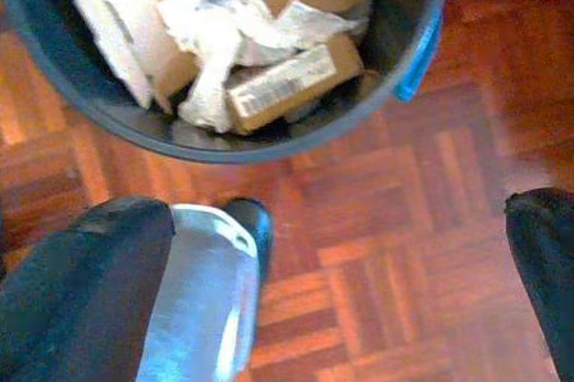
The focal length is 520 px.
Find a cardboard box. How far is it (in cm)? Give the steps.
Location: (262, 98)
Endpoints: (229, 108), (359, 57)
Span in pixels = sqrt((359 - 229)^2 + (108 - 57)^2) = 140 px
Actual span: about 12.7 cm
Depth = focal length * actual span / span in pixels = 520 * 12.7 / 140 = 47.2 cm
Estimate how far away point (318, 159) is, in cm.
63.9
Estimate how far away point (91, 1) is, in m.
0.391
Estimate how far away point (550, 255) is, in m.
0.086
